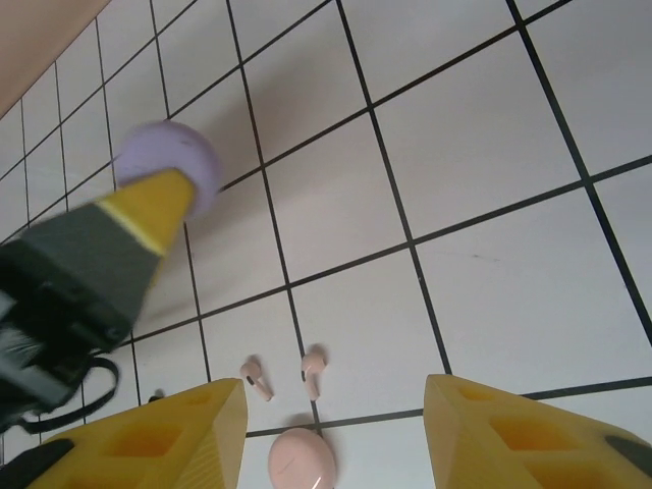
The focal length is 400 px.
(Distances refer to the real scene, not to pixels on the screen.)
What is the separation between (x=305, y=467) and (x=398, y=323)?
0.118 meters

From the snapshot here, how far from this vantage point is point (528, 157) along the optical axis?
22.3cm

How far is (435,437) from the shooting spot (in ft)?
0.274

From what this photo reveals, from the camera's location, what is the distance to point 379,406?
10.07 inches

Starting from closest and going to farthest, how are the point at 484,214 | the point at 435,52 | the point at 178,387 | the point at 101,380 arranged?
the point at 484,214
the point at 435,52
the point at 178,387
the point at 101,380

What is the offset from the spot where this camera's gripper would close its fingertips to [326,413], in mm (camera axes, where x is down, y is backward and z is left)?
(78, -182, 2)

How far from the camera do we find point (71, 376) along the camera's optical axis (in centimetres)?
16.7

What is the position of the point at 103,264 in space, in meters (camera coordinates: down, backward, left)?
(0.007, -0.169, 0.094)

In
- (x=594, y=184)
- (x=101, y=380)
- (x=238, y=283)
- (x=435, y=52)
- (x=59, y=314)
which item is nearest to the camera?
(x=59, y=314)

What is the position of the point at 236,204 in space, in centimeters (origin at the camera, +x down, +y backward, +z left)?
(-3.7, -33.7, 7.4)

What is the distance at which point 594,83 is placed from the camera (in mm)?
209

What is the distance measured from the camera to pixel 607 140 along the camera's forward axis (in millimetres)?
204

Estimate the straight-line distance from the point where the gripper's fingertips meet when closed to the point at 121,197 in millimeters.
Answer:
126

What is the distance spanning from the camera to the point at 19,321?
0.524ft

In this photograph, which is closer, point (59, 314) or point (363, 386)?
point (59, 314)

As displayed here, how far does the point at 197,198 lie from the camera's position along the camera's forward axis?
19.2cm

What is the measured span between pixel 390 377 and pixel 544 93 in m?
0.189

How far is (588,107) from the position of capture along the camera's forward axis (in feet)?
0.688

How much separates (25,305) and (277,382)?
0.179 m

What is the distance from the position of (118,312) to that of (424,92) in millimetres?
217

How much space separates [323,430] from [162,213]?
0.185 meters

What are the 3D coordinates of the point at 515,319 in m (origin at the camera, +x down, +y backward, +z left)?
(0.039, -0.219, -0.104)

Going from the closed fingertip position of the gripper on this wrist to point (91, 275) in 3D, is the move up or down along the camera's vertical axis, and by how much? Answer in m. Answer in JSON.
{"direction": "up", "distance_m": 0.023}

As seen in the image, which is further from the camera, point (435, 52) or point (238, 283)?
point (238, 283)

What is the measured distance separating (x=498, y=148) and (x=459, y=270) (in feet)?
0.243

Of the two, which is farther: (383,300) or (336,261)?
(336,261)

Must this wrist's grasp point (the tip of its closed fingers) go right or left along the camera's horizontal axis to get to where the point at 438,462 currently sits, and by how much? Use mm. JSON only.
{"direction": "right", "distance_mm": 21}
